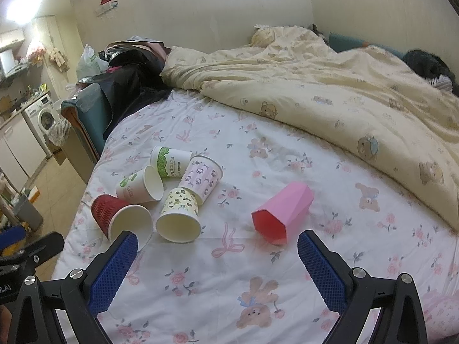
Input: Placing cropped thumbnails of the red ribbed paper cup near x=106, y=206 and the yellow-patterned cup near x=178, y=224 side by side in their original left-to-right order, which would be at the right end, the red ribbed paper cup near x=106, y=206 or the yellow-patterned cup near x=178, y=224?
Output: The yellow-patterned cup
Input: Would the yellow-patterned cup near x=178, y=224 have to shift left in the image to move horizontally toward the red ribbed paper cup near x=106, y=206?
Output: Yes
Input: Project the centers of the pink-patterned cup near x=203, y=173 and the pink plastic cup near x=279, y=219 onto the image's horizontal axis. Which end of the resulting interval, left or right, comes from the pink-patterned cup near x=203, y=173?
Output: Left
